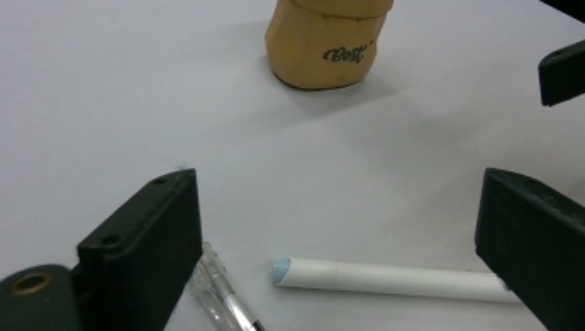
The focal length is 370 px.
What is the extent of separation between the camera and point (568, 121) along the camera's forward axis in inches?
11.76

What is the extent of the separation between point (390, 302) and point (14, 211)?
0.178 meters

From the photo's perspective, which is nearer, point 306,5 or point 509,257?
point 509,257

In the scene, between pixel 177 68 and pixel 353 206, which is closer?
pixel 353 206

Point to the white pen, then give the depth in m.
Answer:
(392, 280), 0.168 m

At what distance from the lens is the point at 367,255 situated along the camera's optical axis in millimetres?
183

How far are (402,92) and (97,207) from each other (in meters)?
0.227

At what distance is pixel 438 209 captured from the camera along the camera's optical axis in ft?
0.693

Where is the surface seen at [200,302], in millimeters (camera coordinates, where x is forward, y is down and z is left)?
(156, 58, 38)

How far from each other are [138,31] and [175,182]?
0.829 ft

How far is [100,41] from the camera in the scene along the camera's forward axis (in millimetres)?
280

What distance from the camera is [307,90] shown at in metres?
0.274

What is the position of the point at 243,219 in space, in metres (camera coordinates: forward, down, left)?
(0.188, 0.027, 0.025)

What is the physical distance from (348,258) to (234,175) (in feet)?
0.251

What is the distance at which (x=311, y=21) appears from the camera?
0.766ft

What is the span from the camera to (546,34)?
1.403 feet

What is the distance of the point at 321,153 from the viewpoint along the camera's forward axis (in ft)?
0.752

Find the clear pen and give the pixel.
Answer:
[231, 311]

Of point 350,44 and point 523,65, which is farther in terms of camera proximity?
point 523,65
